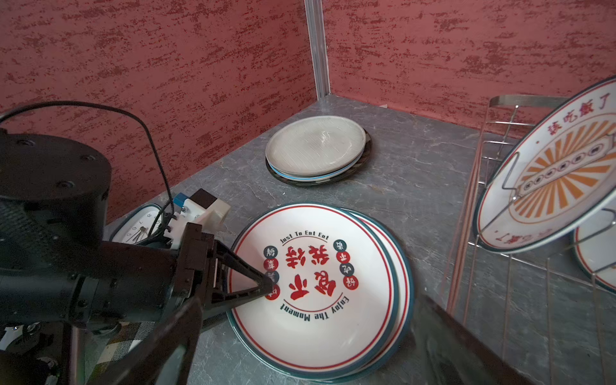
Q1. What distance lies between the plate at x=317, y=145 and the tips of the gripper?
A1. 0.396 metres.

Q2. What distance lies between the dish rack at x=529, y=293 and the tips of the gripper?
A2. 0.287 metres.

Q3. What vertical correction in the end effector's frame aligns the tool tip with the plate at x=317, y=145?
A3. Down: 0.046 metres.

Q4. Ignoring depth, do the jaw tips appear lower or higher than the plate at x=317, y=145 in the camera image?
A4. Lower.

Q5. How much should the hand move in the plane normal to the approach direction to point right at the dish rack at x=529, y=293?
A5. Right: 0.246 metres, down: 0.113 metres.

